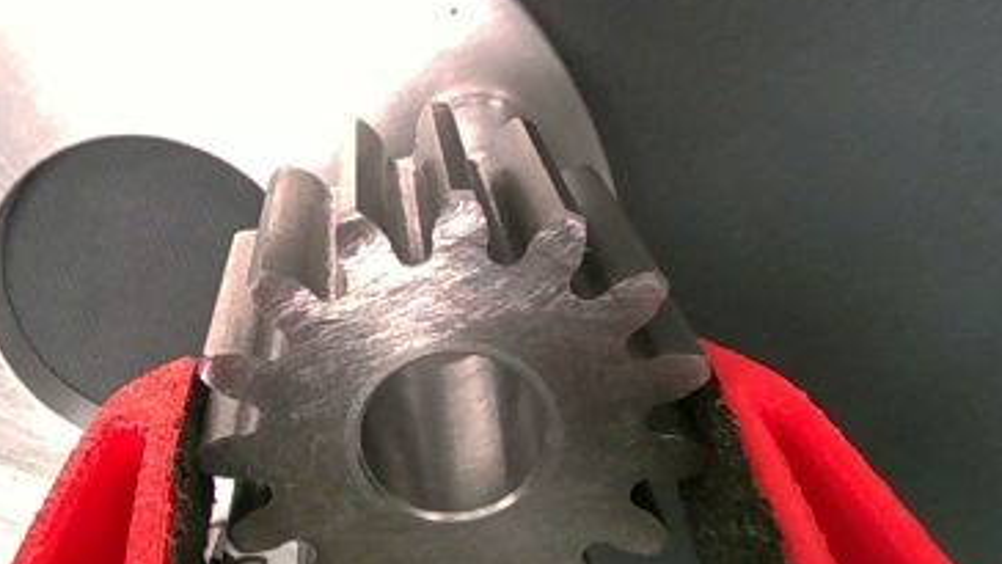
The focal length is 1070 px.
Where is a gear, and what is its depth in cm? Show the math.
Pixel: (428, 361)
Endpoints: (205, 371), (706, 371)
Span in pixels = 706 - 205 = 501 px
Actual span ≈ 3.9 cm
Distance = focal length · actual span / span in pixels = 1070 · 3.9 / 501 = 8.3 cm
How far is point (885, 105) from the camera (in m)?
0.144
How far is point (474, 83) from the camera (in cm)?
14.2
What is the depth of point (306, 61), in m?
0.144
